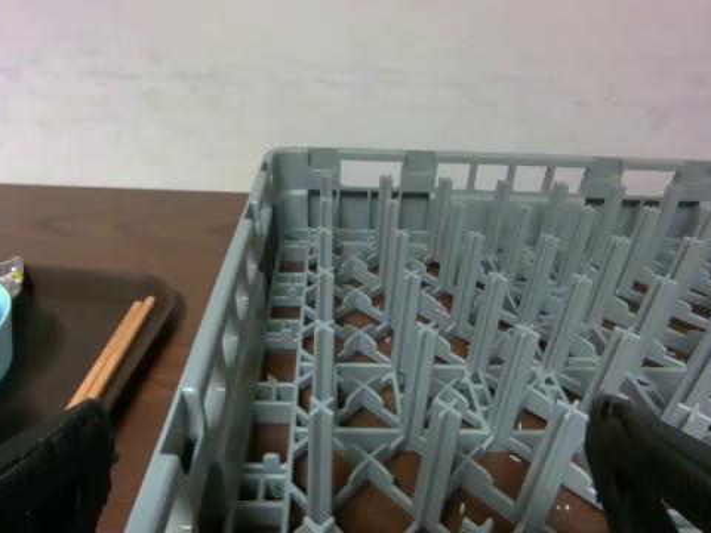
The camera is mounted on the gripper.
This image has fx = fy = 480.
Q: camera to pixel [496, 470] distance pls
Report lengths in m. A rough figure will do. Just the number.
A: 0.28
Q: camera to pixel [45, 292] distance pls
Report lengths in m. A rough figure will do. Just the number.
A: 0.40
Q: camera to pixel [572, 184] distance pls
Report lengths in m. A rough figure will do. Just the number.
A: 0.50
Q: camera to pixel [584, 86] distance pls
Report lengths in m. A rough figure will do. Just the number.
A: 0.54
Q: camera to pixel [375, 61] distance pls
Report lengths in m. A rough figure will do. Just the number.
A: 0.53
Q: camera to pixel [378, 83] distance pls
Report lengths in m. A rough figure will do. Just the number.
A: 0.54
